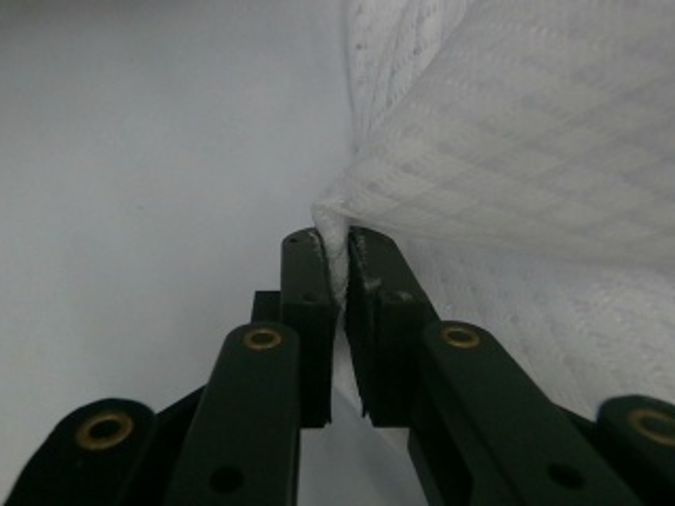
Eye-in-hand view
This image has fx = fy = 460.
The distance from the camera to pixel [444, 391] is 6 centimetres.
Pixel [560, 157] lies at roughly 10 centimetres from the camera.
The range from the camera to pixel [256, 49] is 16 centimetres.
The camera depth at pixel [186, 51] is 16 centimetres.
The distance between the camera and pixel [28, 321] comes out to 14 centimetres.
